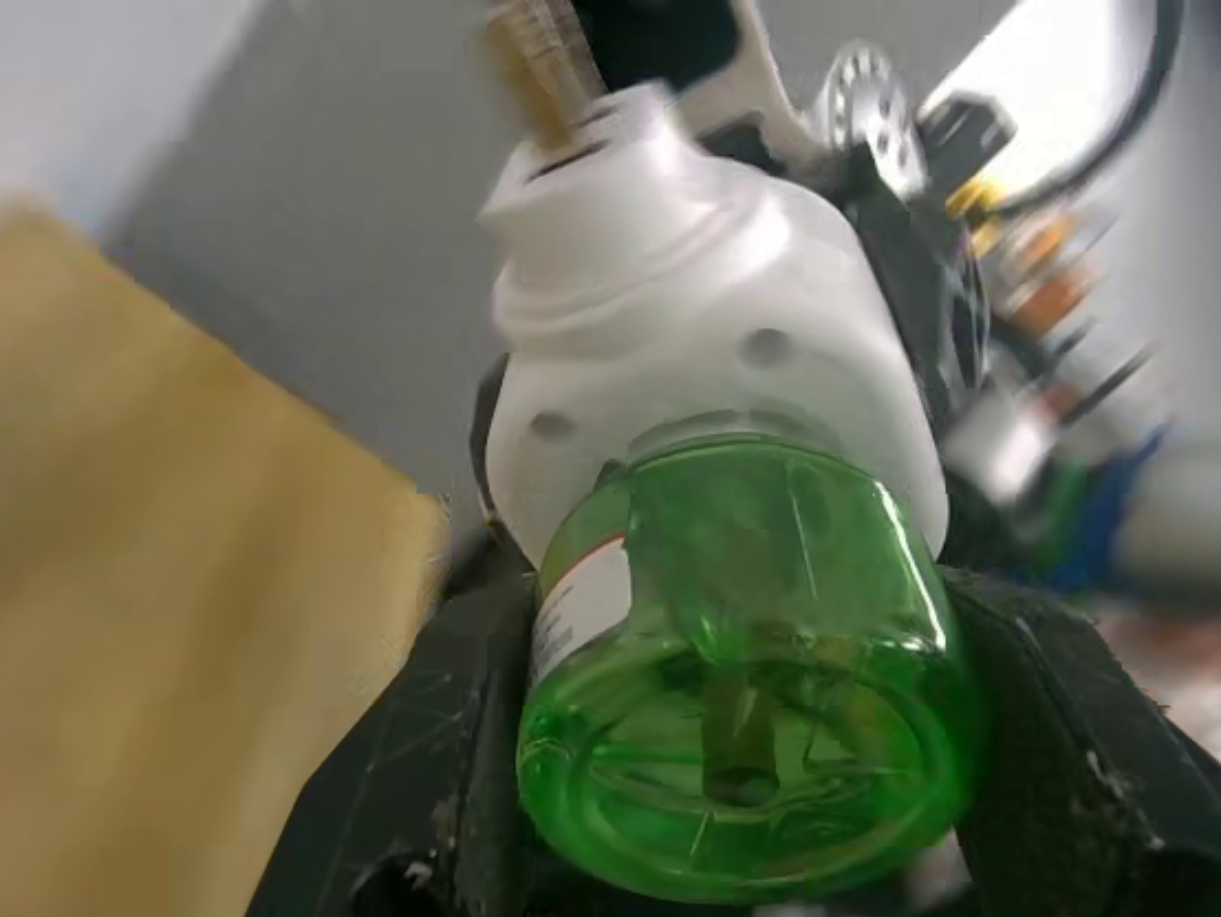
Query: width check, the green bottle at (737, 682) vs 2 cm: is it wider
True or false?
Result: True.
